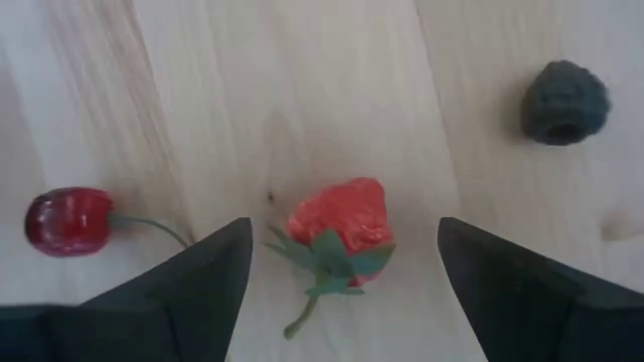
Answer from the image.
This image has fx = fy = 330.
<question>Relative to the hand, does the dark berry fall on the left or right?</question>
<answer>right</answer>
<question>What is the two-direction offset between the gripper axis and the cherry, in cm?</question>
<answer>8.7 left / 1.0 up</answer>
<question>Need to align with the red toy strawberry: what's my horizontal and vertical correction, in cm?</question>
<answer>0.6 left / 1.2 up</answer>
<question>wrist cam: the dark berry above or below the jaws' center line, how far
Answer in cm.</question>
<answer>4.4 up</answer>
